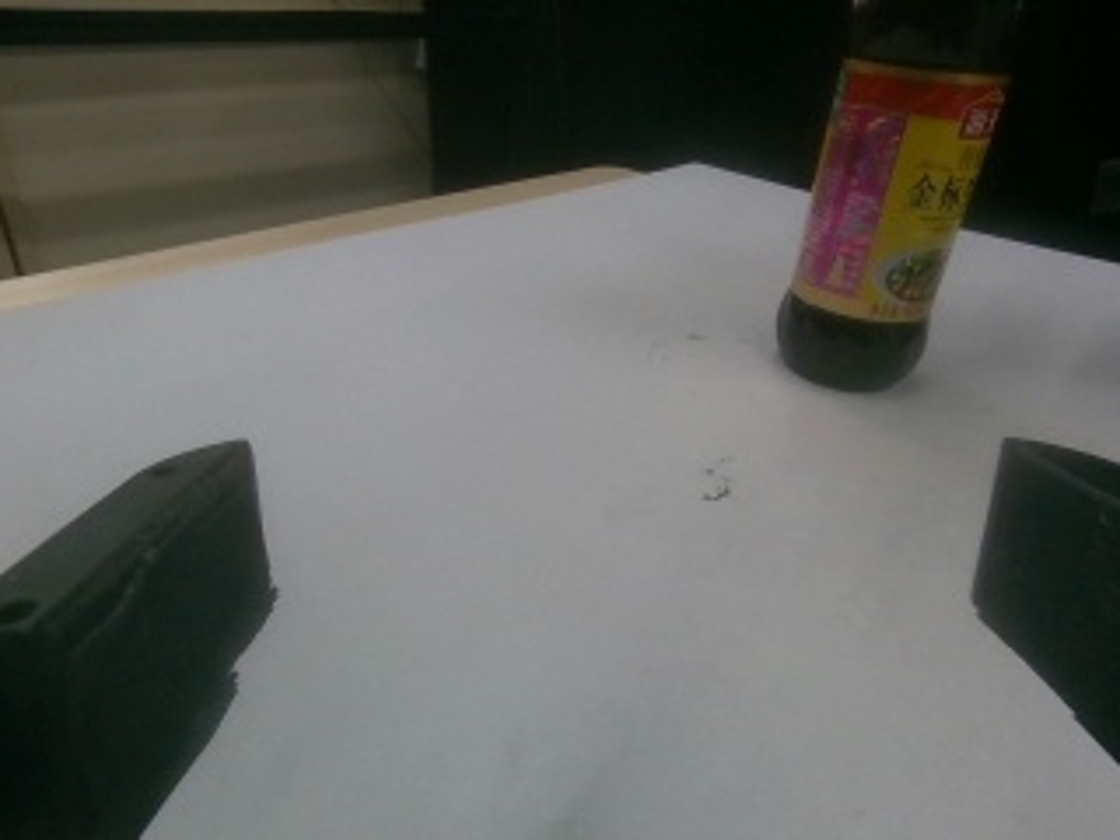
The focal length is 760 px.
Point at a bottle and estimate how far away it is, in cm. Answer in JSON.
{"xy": [883, 225], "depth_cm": 30.1}
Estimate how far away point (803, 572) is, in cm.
23.5
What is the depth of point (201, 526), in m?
0.075
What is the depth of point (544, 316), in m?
0.387
